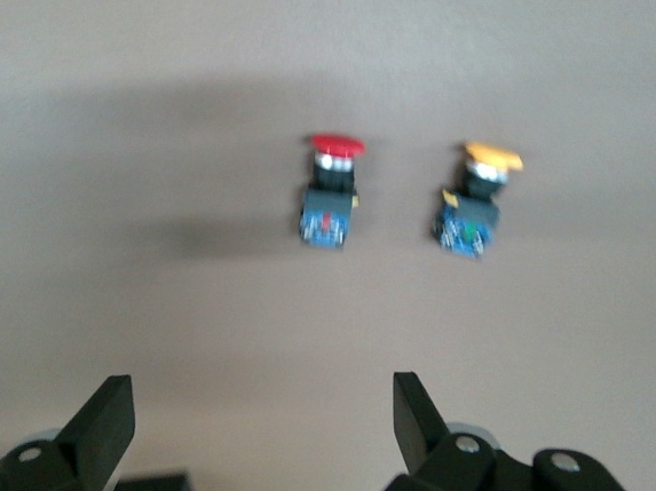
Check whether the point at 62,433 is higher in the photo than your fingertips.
no
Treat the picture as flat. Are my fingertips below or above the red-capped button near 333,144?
below
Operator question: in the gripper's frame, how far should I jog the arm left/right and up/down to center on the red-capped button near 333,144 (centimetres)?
4.0 right; 9.4 up
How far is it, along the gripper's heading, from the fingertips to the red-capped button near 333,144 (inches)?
5.8
